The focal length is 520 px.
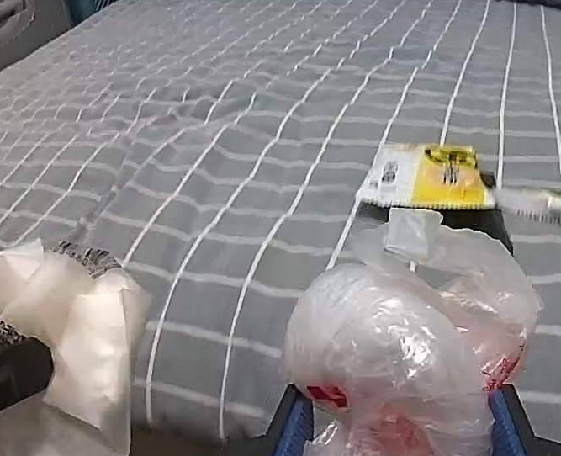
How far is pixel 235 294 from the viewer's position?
0.308 metres

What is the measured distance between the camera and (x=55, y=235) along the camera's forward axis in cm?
40.2

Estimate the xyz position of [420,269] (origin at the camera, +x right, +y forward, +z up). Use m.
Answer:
(0.031, 0.113, -0.009)

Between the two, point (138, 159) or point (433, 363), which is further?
point (138, 159)

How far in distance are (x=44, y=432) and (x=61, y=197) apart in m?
0.321

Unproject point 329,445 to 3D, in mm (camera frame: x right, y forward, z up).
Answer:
(9, 100, -45)

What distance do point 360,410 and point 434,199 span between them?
0.779ft

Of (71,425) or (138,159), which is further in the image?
(138,159)

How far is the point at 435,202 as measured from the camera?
31.4 cm

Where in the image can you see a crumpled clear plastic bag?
(400, 348)

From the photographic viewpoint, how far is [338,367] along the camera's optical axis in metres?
0.100

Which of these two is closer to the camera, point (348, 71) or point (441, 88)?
point (441, 88)

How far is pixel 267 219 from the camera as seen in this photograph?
0.361 meters

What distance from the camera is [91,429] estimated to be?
0.165 metres

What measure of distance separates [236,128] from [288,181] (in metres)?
0.106

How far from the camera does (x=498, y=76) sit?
516 mm

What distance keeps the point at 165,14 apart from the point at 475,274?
3.450 ft

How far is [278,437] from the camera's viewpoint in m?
0.092
